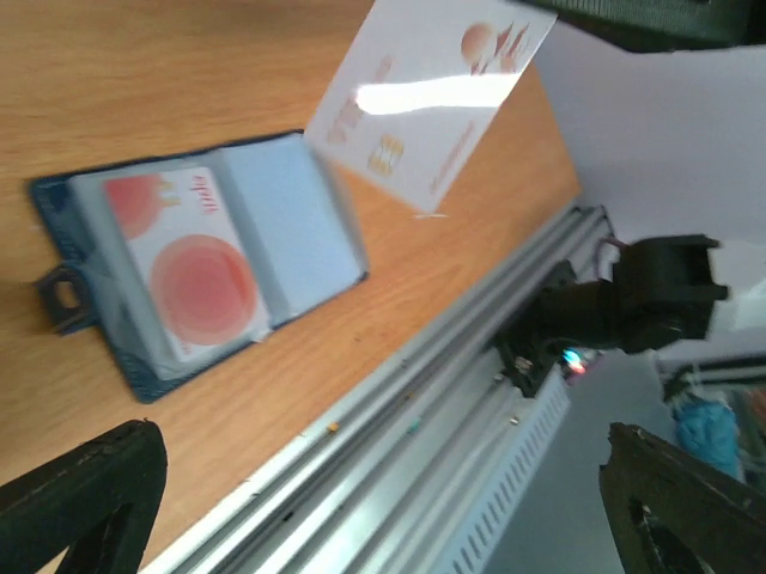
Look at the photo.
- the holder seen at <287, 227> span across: 4.0 inches
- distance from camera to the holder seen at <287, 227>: 10.3 inches
